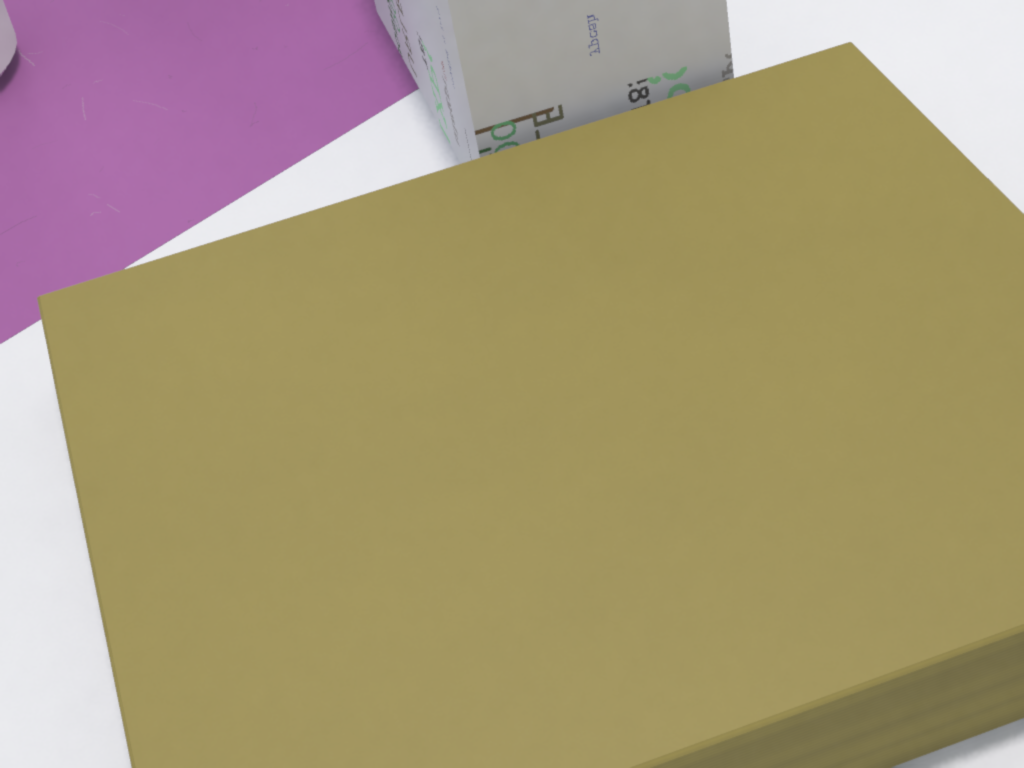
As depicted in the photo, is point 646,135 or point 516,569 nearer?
point 516,569

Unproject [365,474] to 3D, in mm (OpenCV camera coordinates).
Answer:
(-29, 18, 369)

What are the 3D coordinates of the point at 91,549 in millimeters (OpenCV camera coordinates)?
(-82, 32, 365)

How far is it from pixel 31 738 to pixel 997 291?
0.211 metres

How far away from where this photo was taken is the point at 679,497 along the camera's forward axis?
0.350 metres

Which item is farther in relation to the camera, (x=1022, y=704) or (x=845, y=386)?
(x=845, y=386)

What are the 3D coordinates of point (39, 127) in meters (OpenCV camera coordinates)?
(-0.137, -0.074, 0.544)

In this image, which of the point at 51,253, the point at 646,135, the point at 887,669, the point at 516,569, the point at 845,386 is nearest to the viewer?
the point at 887,669

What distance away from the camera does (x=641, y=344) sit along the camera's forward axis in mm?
386

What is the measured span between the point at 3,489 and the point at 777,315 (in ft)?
0.580

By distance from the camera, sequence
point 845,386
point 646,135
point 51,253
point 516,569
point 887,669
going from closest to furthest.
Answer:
1. point 887,669
2. point 516,569
3. point 845,386
4. point 646,135
5. point 51,253

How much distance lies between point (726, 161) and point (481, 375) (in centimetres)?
8.7

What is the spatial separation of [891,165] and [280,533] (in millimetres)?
162

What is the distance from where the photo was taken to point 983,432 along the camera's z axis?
350mm

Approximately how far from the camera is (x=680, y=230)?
41.4 cm

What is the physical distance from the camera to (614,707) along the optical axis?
31.4 centimetres

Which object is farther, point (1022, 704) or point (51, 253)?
point (51, 253)

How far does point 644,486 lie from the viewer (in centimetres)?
35.4

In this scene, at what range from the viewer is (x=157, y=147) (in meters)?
0.525

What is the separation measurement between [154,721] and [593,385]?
111 mm

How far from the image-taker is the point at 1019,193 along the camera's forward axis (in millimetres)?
445

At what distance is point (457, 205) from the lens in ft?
1.428

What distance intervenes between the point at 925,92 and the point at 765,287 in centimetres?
11.9
